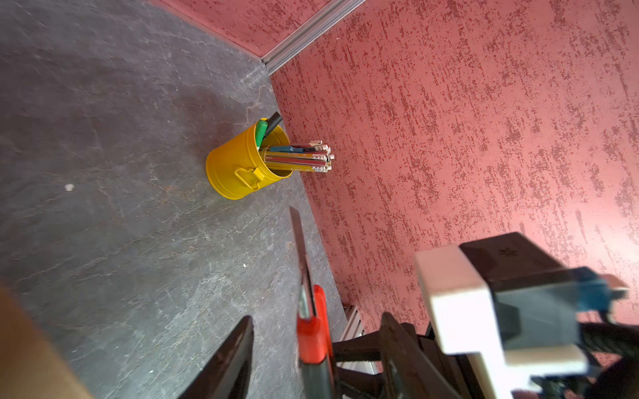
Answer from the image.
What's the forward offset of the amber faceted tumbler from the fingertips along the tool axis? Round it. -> Not in view.
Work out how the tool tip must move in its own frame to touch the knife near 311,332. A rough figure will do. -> Left: 2 mm, down: 7 mm, forward: 3 mm.
